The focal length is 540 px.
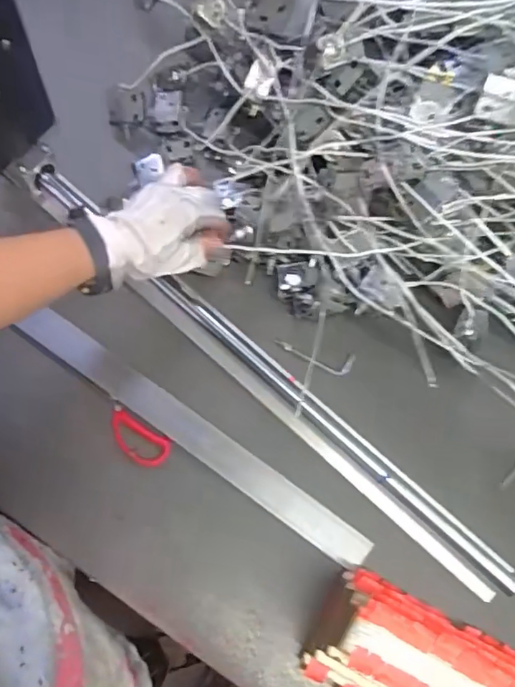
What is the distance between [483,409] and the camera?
0.598 metres

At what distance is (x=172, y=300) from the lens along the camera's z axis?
1.948 feet

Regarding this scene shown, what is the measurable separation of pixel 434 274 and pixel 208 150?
0.980ft

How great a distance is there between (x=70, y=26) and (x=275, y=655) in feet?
2.726

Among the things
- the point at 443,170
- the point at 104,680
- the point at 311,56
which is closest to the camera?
the point at 104,680

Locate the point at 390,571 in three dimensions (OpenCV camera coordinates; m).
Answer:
(0.134, 0.236, 0.534)

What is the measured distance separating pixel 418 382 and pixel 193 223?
0.298 metres

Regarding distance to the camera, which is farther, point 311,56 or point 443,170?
point 443,170

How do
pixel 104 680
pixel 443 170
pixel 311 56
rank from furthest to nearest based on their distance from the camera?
pixel 443 170, pixel 311 56, pixel 104 680

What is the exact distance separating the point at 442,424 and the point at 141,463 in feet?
1.103

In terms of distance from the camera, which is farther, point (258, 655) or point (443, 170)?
point (443, 170)

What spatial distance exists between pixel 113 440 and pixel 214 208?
0.253 meters

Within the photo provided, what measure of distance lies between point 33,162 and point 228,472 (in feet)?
1.326

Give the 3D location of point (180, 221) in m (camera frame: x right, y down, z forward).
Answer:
(-0.074, -0.105, 0.512)

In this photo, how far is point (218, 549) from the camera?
1.698 ft

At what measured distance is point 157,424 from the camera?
55.5 cm

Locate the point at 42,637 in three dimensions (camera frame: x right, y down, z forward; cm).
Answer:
(-15.8, 21.7, 34.6)

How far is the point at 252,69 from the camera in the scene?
1.983 feet

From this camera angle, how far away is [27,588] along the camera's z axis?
1.225ft

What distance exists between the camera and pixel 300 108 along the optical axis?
55.2cm

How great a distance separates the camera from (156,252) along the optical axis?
494 millimetres

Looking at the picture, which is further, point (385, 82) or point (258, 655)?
point (385, 82)

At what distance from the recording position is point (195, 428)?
21.90 inches
